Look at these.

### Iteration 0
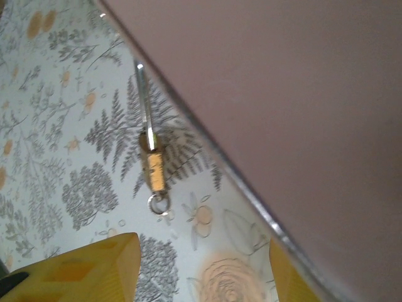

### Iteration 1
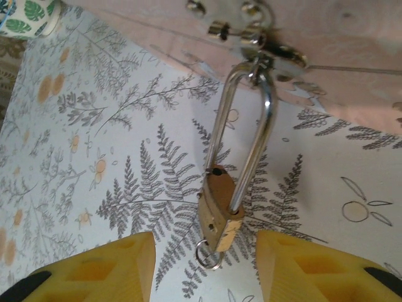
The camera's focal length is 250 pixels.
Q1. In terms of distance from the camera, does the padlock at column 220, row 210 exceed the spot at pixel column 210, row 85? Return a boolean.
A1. False

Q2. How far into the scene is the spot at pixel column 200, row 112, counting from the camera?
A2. 15.0 cm.

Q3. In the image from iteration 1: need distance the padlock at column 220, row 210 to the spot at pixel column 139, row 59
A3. 15.6 cm.

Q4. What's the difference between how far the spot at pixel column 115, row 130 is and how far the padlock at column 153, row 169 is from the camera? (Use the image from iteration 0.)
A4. 4.7 cm.

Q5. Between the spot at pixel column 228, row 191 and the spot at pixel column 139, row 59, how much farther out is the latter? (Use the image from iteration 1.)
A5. 9.6 cm.

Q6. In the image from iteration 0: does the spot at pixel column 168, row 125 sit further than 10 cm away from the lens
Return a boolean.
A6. True

